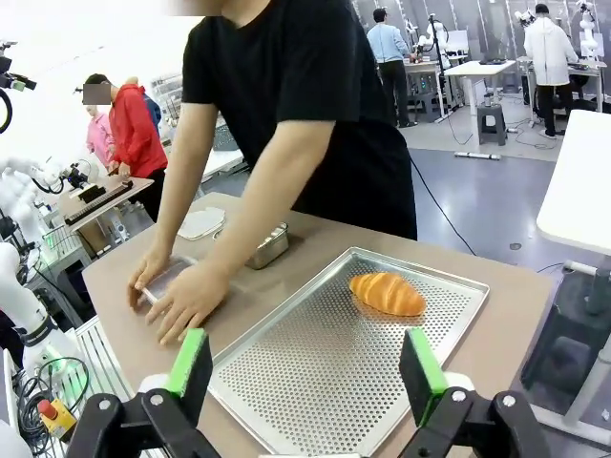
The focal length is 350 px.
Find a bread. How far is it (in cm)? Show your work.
Location: (385, 291)
Endpoints: (384, 312), (392, 273)
Apparent size = √((392 - 384)² + (312 - 273)²) = 40 px
Actual size ≈ 6.3 cm
Distance from the camera = focal length × actual size / apparent size = 350 × 6.3 / 40 = 55.1 cm
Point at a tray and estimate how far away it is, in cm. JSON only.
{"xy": [310, 382], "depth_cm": 46.5}
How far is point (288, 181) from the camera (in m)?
0.572
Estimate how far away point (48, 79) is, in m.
2.840
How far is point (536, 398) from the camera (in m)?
1.033
